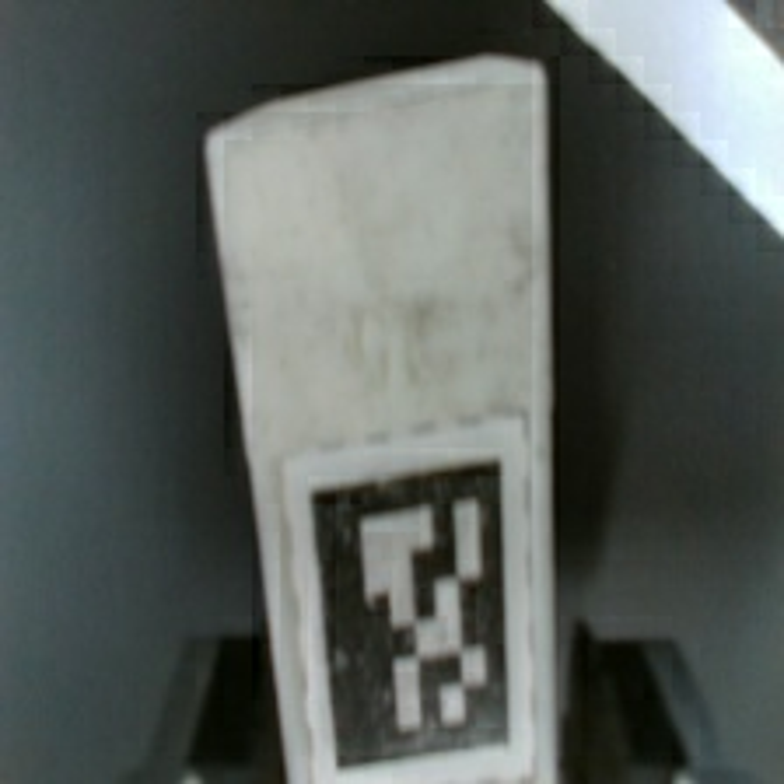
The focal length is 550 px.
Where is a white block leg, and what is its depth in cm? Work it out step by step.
Position in the image: (386, 316)
Endpoints: (243, 425), (551, 421)
Size in the image = √((551 − 243)² + (425 − 421)²) = 308 px
Physical size ≈ 3.4 cm
Depth = focal length × physical size ÷ size in the image = 550 × 3.4 ÷ 308 = 6.1 cm
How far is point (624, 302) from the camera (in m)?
0.09
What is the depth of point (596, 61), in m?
0.08
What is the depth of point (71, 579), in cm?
9.5
